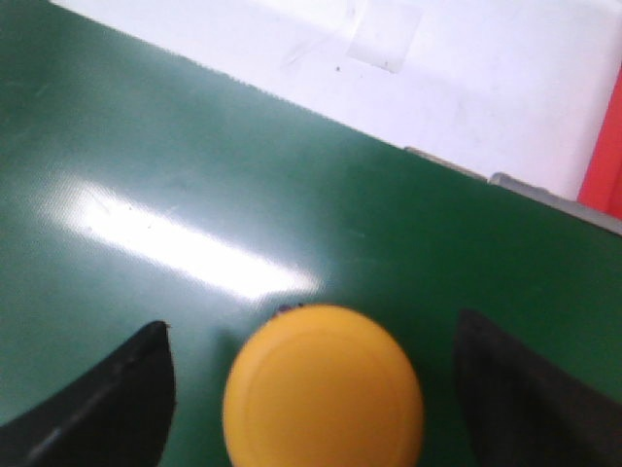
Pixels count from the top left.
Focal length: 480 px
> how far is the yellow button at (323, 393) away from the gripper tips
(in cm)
It's 1.0 cm.
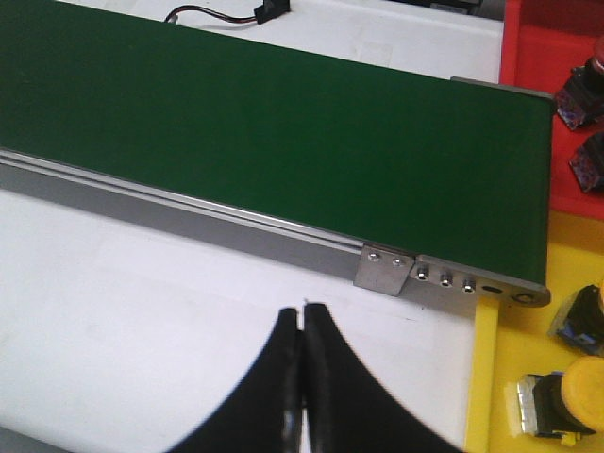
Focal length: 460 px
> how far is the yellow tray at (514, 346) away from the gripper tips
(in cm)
It's 26.5 cm.
